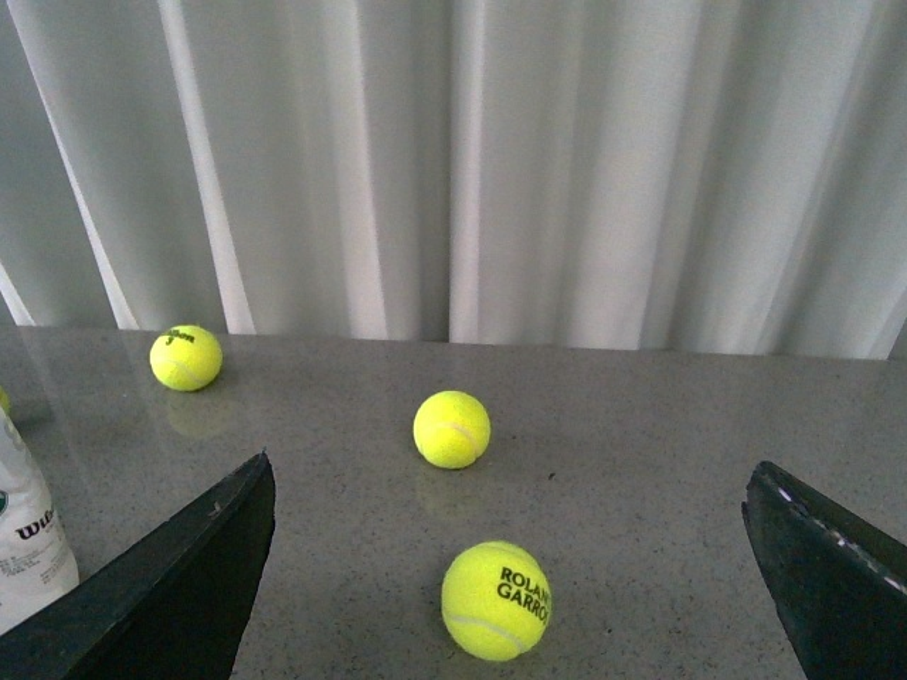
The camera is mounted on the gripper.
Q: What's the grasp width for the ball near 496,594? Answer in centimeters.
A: ~6.4 centimeters
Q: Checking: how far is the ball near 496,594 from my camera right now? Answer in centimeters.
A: ~32.1 centimeters
